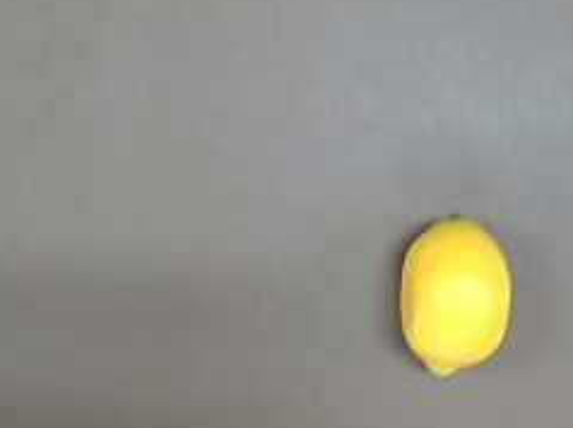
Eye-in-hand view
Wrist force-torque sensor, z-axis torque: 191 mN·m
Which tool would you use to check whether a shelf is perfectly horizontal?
A spirit level
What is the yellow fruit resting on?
A plain grey surface
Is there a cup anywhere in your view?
No, there isn't.
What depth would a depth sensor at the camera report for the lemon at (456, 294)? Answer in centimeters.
Roughly 50.8 centimetres.
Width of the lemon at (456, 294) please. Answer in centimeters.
Roughly 6.3 centimetres.
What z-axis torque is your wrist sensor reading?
The wrist sensor reads a z-axis torque of 191 mN·m.
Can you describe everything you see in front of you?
I see a plain grey surface that fills the whole view. A single yellow lemon with a greenish tip lies toward the lower right, and the rest of the surface is empty.
